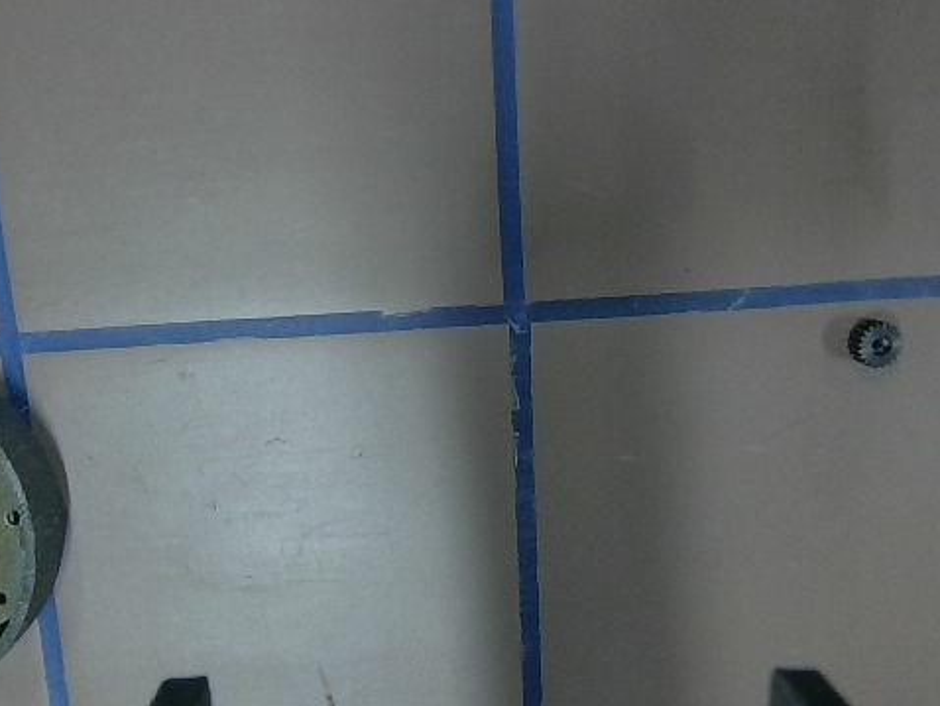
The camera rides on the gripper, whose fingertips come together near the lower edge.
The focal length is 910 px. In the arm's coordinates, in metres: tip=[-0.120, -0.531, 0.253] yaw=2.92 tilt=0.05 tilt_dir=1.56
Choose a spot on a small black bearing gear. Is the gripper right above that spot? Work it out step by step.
Small black bearing gear: pixel (874, 343)
Going straight down, the gripper lands at: (437, 391)
Error right in the image: about 0.204 m
Error up in the image: about 0.018 m
Image right, in the arm's axes = (cos(yaw), sin(yaw)) = (cos(2.92), sin(2.92)) = (-0.976, 0.220)
Image up, in the arm's axes = (-sin(yaw), cos(yaw)) = (-0.220, -0.976)
Move = error right * image right + error up * image up = 0.204 * (-0.976, 0.220) + 0.018 * (-0.220, -0.976) = (-0.203, 0.027) m
New position = tip + move = (-0.120, -0.531) + (-0.203, 0.027) = (-0.323, -0.504) m
Distance to move = sqrt((-0.203)^2 + 0.027^2) = 0.205 m
Lined up (within 0.02 m)? 0.205 >= 0.02, so no
